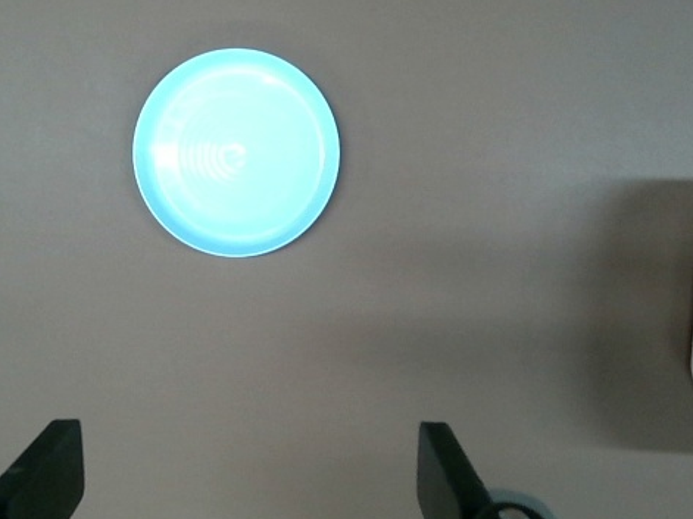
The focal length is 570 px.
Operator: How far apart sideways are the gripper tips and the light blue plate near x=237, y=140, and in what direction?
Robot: It comes to 34 mm left.
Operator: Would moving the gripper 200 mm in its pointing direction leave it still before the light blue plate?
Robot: yes
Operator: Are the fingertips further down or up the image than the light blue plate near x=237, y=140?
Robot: In the image, the fingertips appear further down.
